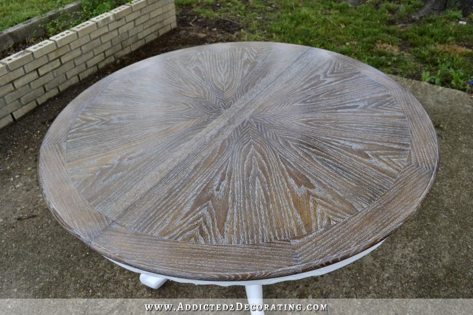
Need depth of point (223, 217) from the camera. Approximately 1.47 metres.
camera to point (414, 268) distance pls Approximately 2.02 metres.
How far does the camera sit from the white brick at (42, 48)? Approximately 2.70 metres.
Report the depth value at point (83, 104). Approximately 1.89 metres.
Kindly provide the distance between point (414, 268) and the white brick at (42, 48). Approximately 2.15 metres.
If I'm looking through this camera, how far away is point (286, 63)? Approximately 2.10 metres.
